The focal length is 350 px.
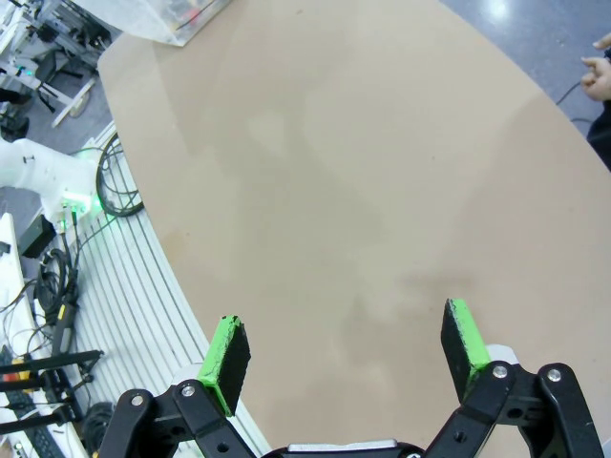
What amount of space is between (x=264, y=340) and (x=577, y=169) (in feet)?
1.555

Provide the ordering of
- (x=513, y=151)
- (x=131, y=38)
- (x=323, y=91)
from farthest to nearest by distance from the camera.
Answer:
(x=131, y=38) > (x=323, y=91) > (x=513, y=151)

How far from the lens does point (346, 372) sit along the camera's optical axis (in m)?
0.391

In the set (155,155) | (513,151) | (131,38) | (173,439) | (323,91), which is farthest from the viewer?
(131,38)

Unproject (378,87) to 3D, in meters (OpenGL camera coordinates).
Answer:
(0.101, 0.208, -0.448)

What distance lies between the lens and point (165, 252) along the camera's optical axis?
49.2 centimetres

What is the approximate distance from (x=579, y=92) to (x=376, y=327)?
1684 mm

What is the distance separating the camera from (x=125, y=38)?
64.9 centimetres

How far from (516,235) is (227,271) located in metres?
0.374

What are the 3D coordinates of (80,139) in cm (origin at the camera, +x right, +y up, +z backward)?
(-140.8, 59.6, -177.7)

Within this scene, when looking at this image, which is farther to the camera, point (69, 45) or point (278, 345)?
point (69, 45)

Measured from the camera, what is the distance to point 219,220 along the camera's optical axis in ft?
1.558

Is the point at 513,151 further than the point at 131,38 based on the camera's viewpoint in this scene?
No

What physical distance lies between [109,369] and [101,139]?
0.578 m

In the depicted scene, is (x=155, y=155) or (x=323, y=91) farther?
(x=155, y=155)

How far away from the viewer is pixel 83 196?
71.6 cm

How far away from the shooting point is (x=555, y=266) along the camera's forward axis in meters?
0.344

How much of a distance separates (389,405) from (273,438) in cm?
15.8

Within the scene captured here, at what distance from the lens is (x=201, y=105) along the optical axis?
0.527 metres

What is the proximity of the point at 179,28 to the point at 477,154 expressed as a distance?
56.2 cm

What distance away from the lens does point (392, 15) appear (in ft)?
1.524

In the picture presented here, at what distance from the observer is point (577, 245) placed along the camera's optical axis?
1.112 feet

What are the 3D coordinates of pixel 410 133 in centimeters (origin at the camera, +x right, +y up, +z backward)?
(13.5, 13.3, -42.5)
